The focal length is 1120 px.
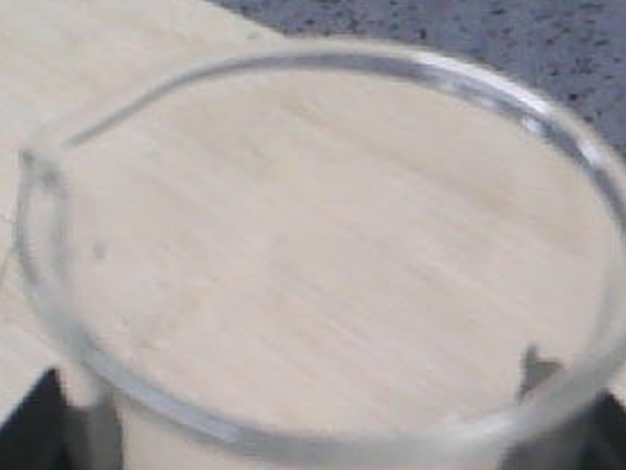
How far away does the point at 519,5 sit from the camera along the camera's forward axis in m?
0.254

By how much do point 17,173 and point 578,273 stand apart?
9.2cm

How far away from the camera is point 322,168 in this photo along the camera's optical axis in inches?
7.33

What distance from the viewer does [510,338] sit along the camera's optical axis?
6.27 inches

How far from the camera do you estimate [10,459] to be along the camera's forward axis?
0.094 metres

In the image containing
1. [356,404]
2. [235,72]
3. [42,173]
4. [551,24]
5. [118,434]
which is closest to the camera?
[118,434]

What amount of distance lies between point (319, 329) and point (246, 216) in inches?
1.03

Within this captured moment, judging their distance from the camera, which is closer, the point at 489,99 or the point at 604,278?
the point at 604,278

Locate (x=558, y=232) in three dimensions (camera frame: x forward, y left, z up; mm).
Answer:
(175, -38, 0)

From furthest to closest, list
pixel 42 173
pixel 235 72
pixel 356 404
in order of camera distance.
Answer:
pixel 235 72 > pixel 42 173 > pixel 356 404

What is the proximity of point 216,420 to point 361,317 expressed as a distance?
0.058 meters

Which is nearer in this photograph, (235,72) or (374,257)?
(374,257)

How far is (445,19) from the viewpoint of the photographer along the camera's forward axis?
0.251m

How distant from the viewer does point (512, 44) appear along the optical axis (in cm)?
24.3

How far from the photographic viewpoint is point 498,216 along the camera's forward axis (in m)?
0.178

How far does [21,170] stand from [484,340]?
0.081 m

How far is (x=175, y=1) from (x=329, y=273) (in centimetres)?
8.3

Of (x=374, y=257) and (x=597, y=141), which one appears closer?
(x=374, y=257)

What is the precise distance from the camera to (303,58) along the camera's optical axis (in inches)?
8.10

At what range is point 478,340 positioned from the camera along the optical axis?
159 millimetres

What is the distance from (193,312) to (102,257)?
17 mm

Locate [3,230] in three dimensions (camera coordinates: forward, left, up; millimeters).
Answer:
(177, 48, 1)

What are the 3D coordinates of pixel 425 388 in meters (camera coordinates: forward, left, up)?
(0.153, -0.015, -0.020)
